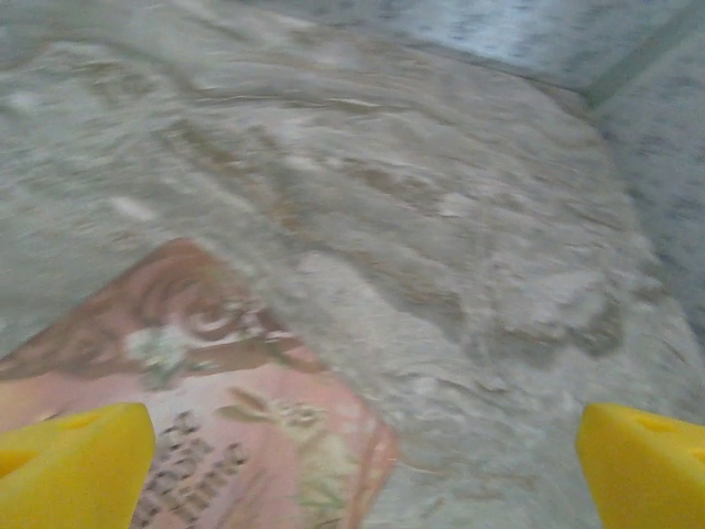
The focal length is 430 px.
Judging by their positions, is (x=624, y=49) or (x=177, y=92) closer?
(x=177, y=92)

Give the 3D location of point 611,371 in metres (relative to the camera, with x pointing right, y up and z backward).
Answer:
(0.284, -0.119, -0.479)

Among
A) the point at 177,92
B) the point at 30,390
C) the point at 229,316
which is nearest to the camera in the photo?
the point at 30,390

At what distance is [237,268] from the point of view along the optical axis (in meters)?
0.338

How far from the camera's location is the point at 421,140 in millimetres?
494

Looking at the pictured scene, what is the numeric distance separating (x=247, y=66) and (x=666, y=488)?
453 millimetres

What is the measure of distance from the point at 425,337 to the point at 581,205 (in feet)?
1.125

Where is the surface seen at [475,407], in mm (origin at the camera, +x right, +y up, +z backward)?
(104, -126, -383)

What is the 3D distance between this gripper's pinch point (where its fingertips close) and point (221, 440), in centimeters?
14.4

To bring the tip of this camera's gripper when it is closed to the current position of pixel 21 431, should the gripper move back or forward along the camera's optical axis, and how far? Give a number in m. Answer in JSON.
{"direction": "back", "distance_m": 0.017}

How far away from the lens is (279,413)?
226mm

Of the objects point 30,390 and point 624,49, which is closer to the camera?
point 30,390

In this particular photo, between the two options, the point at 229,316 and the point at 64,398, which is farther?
the point at 229,316

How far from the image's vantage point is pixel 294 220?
0.379 m

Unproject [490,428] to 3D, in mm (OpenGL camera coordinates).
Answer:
(118, -144, -381)

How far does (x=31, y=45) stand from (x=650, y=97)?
80.5 centimetres

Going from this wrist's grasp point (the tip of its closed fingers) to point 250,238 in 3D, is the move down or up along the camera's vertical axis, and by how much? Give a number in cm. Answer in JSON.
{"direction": "up", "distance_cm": 5.7}

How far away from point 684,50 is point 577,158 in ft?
0.748

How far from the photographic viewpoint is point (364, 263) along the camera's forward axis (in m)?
0.392

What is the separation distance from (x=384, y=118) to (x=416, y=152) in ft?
0.171

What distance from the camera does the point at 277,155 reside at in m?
0.398

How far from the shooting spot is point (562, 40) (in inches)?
24.94

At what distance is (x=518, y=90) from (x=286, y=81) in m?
0.369

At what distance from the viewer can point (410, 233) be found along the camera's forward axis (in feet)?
1.412

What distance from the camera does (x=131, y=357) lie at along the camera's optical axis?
0.207 metres

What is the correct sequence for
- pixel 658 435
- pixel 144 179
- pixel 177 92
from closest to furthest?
pixel 658 435 < pixel 144 179 < pixel 177 92

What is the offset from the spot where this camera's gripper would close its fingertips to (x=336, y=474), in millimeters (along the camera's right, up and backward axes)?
(-13, -75, -133)
